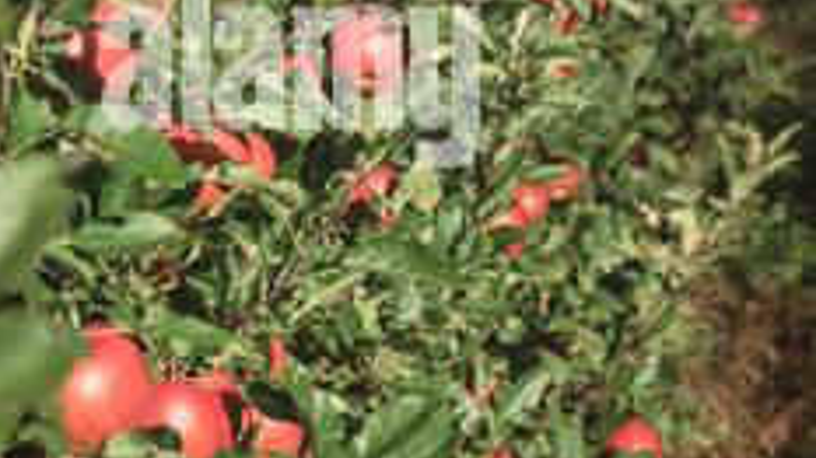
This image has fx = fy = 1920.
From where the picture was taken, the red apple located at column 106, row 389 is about 1.15 m away.
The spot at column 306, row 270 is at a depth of 1.43 m.
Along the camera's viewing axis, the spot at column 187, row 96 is 1.26 m out.
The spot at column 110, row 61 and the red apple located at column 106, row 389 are 0.20 m apart.
